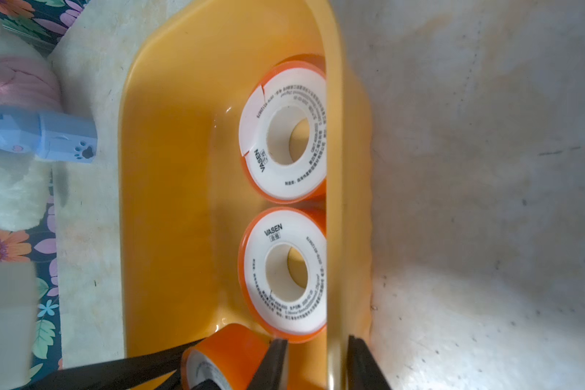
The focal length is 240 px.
Give me the in-plane correction for aiming the gripper at the spool near <285, 169>. Answer in inches. Count right and down as positive.
=> -0.5, -1.9
How far past the fingertips, in the pointing direction, is the spool near <285, 169> in inches?
=> 2.7
